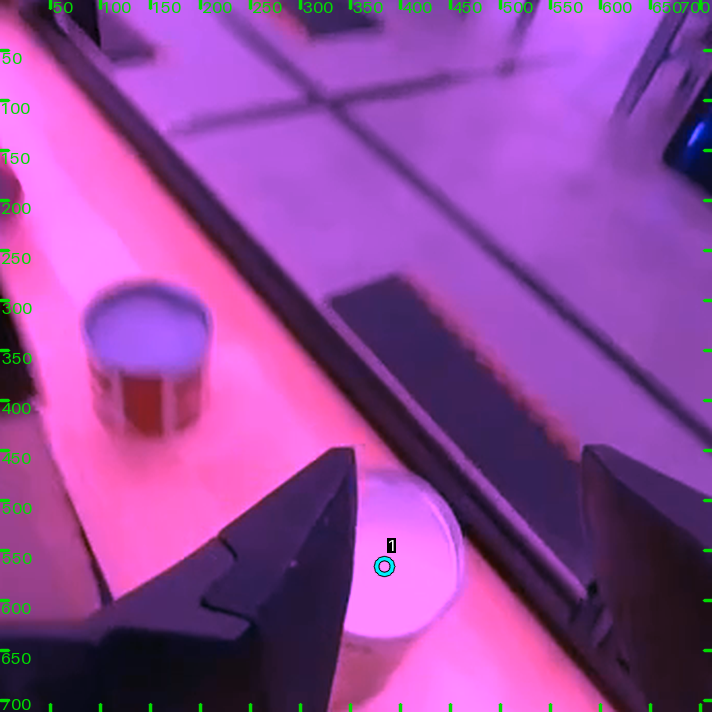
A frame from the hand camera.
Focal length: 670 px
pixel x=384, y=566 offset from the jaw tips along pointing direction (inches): 4.4
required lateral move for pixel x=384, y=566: left
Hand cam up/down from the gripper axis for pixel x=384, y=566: down
